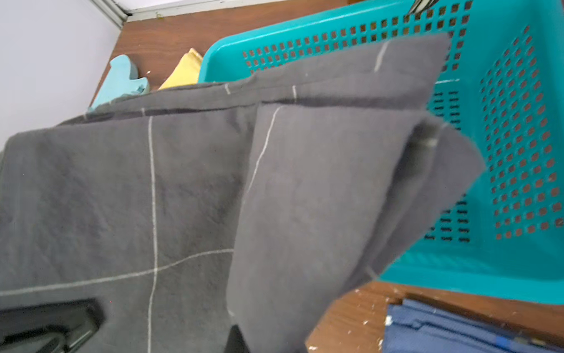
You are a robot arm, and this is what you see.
> closer one? the spot at pixel (x=332, y=41) / the spot at pixel (x=81, y=258)
The spot at pixel (x=81, y=258)
> How much distance separates the camera from the folded layers at (x=117, y=198)?
12.4 cm
> camera to the spot at pixel (x=137, y=319) distance pls
12.6 cm
> how far behind the spot at pixel (x=121, y=237), depth-wise, is the spot at pixel (x=205, y=45)?
42.4 cm
> How far from the camera would you say the spot at pixel (x=33, y=138) is?
11.3 cm
> Estimate depth: the spot at pixel (x=239, y=130).
12.7 cm
